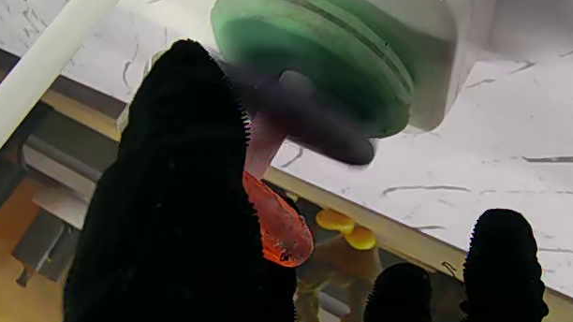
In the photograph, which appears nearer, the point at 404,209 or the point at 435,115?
the point at 435,115

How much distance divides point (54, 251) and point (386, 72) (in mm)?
857

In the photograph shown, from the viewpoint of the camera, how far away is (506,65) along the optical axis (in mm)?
160

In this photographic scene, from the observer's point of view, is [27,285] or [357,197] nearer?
[357,197]

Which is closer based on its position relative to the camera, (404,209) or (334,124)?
(334,124)

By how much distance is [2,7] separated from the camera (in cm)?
54.2

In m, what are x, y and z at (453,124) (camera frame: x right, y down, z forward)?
(0.073, -0.016, 0.216)

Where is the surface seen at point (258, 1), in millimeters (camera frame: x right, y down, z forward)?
(-6, -36, 119)

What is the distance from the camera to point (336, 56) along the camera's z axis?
11.6cm

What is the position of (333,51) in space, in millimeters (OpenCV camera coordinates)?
(11, -25, 115)

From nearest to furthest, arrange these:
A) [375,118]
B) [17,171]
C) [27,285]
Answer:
[375,118] < [27,285] < [17,171]

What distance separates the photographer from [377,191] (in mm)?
364

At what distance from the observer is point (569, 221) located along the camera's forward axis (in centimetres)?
23.0

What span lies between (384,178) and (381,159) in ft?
0.095

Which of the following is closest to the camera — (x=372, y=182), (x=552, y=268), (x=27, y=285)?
(x=552, y=268)

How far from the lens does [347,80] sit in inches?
4.77

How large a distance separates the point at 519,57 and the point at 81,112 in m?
0.897

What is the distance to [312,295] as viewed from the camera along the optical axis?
2.174 feet

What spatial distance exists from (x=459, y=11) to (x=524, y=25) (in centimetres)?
5.0

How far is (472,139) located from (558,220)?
6.7 centimetres

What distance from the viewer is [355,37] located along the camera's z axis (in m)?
0.111

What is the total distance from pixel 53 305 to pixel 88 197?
0.173 m

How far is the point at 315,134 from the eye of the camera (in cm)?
13.2
